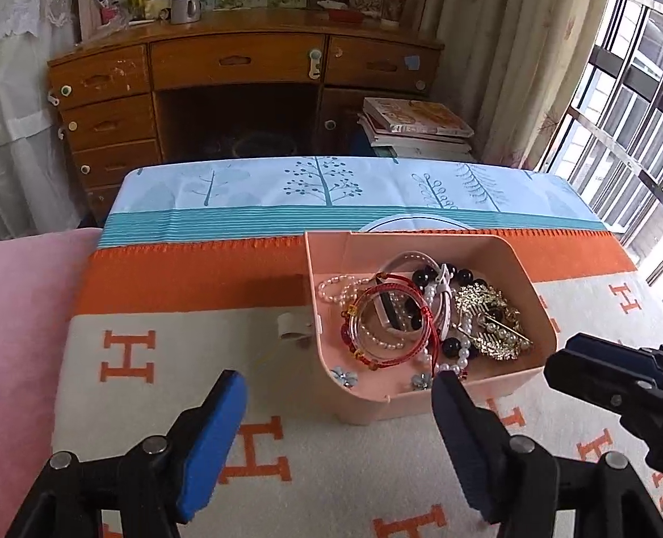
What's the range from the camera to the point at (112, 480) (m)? It's 0.061m away.
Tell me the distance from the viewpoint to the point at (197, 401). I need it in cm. That's 21.0cm.
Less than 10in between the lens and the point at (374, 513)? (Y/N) Y
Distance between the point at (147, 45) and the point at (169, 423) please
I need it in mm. ~959mm
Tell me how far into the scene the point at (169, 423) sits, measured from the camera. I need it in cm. The point at (169, 423) sits about 19.5cm away.
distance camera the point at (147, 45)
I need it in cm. That's 70.5cm.
